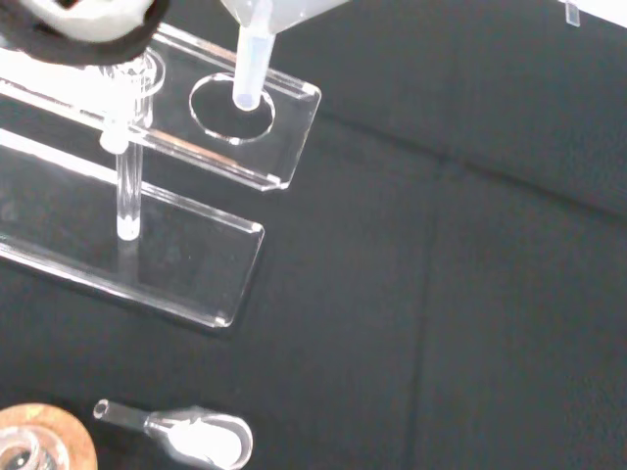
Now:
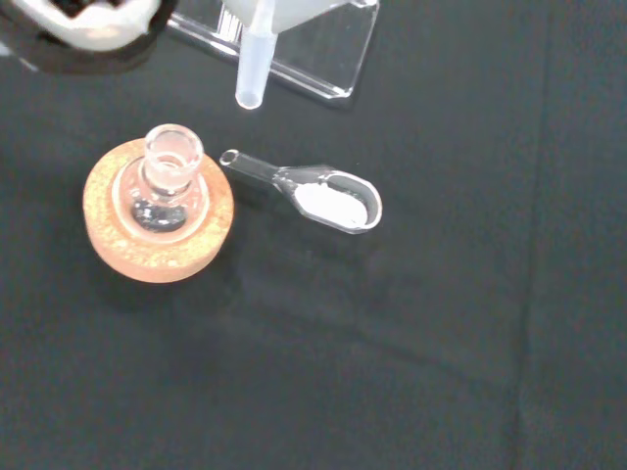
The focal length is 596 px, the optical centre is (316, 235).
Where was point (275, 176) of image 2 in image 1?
[147, 423]
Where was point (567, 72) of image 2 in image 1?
[449, 271]
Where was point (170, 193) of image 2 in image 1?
out of view
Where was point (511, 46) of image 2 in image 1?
[394, 252]
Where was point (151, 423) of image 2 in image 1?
out of view
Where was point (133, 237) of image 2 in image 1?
out of view
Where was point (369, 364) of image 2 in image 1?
out of view
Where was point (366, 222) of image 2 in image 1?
[239, 459]
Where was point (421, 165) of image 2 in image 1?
[301, 386]
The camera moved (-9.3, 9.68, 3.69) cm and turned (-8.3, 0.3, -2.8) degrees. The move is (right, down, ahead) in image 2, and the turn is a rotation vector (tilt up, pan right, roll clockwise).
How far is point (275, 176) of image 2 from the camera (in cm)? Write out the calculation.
Same point in image 1: (147, 423)
Lens distortion: small
Corrected for the turn = (147, 423) rotated by (8.3, -0.3, 2.8) degrees = (143, 324)
Disparity in y = 324 - 176 = 148 px
Pixels from centre = 324 - 235 = 89 px
Depth = (focal length * move down - pixels from centre * move ahead) / disparity = (596 * 9.68 - 89 * 3.69) / 148 = (5769.28 - 328.41) / 148 = 5440.87 / 148 = 36.8 cm
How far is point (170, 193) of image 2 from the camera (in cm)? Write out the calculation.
Same point in image 1: out of view, so can't triangulate
Estimated depth ≈ 29.8 cm
